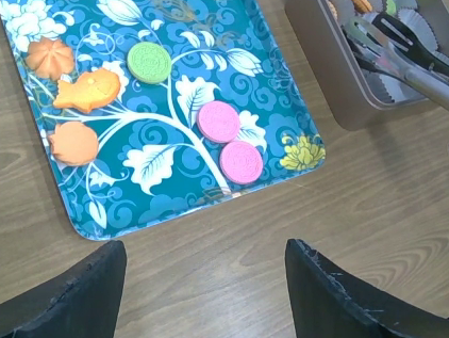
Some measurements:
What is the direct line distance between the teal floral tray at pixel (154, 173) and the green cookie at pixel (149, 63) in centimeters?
Around 11.1 centimetres, point to point.
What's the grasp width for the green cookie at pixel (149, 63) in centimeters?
4.1 centimetres wide.
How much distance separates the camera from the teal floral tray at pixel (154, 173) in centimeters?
37.7 centimetres, roughly.
